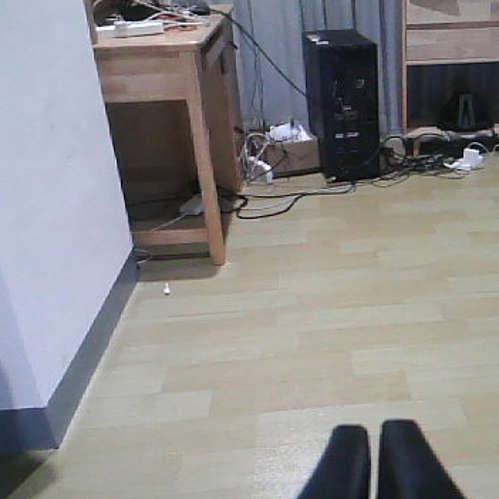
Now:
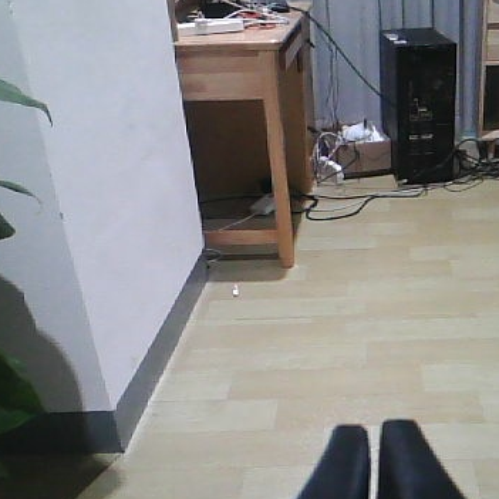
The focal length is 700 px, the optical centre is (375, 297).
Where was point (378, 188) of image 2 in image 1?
[308, 186]
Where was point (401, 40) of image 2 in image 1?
[323, 41]
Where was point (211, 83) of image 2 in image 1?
[132, 84]
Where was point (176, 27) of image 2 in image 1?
[95, 30]
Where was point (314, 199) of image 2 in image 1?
[245, 198]
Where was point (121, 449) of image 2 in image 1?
[55, 445]
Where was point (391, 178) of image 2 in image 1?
[320, 176]
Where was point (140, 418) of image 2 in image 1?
[73, 415]
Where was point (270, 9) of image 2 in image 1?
[191, 11]
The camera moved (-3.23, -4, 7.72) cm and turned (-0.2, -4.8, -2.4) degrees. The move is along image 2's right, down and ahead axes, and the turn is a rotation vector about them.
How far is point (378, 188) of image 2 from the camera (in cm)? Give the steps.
Match in image 1: (308, 186)
Lens distortion: small
Corrected for the turn = (308, 186) rotated by (0.2, 4.8, 2.4) degrees = (372, 182)
Disparity in x = 372 - 378 = -6 px, too small to triangulate
Estimated depth ≈ 316.8 cm
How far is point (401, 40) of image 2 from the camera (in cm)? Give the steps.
Match in image 1: (323, 41)
Lens distortion: small
Corrected for the turn = (323, 41) rotated by (0.2, 4.8, 2.4) degrees = (392, 38)
Disparity in x = 392 - 401 = -9 px, too small to triangulate
Estimated depth ≈ 300.6 cm
